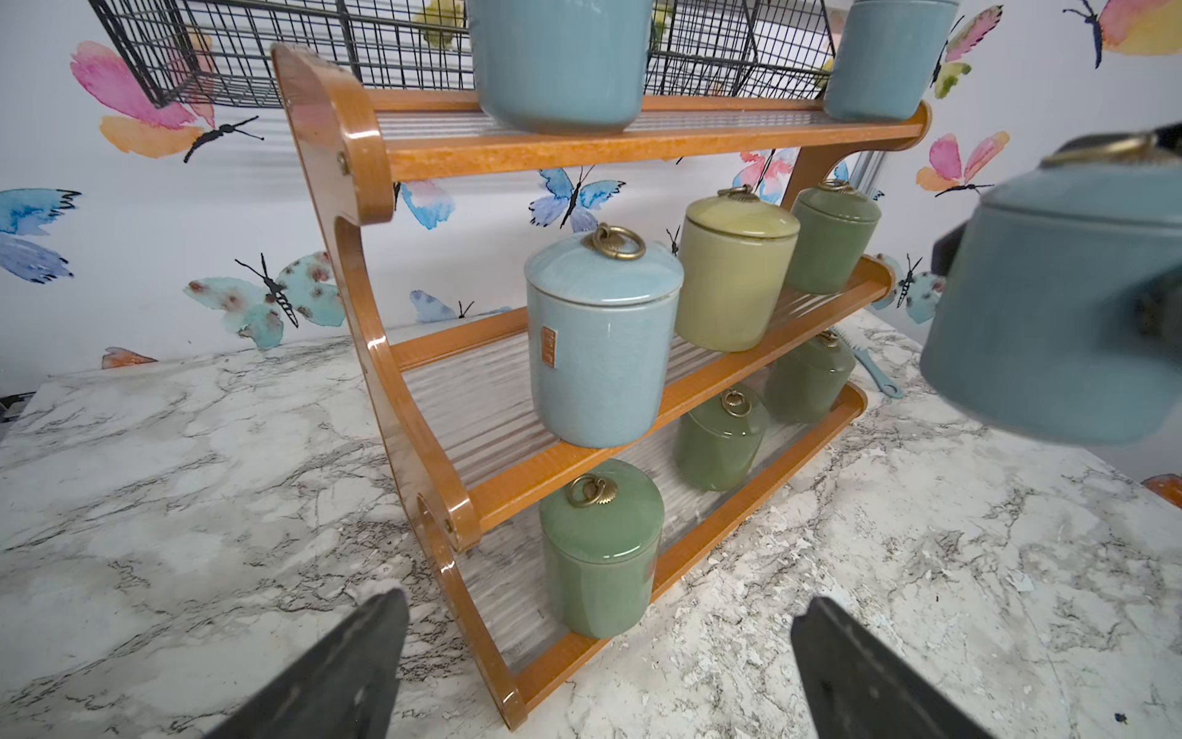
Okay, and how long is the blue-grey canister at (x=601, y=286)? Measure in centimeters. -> 10.5
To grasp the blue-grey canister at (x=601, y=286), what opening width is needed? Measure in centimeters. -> 7.1
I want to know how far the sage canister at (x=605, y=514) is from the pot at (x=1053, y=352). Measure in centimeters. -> 20.4
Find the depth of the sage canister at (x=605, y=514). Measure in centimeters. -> 25.1
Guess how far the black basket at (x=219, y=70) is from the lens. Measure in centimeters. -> 34.7
